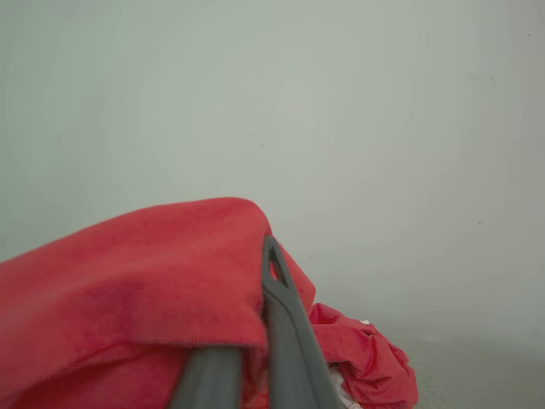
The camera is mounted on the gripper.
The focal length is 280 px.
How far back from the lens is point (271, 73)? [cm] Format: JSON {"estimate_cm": 58.4}
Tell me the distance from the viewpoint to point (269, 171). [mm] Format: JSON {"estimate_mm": 631}
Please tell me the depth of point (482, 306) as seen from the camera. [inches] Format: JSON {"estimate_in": 27.1}
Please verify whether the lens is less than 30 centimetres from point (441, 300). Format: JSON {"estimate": false}
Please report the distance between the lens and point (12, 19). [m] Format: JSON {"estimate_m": 0.572}
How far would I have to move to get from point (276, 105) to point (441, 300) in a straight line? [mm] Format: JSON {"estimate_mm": 622}
